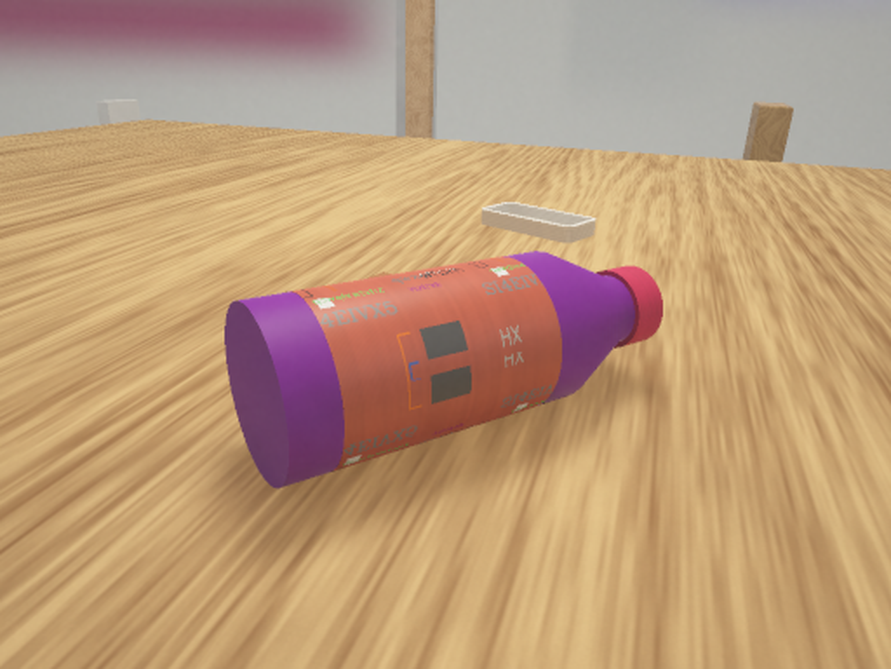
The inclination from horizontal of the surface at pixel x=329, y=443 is 78°.
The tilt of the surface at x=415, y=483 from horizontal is 0°.
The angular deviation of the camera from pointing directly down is 67°.
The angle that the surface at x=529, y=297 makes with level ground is 41°.
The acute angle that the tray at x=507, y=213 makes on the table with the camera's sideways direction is 41°.
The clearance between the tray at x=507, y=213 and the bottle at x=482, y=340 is 17.6 centimeters.
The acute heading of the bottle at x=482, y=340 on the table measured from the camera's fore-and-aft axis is 56°.
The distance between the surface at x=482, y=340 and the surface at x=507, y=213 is 33.0 centimeters.
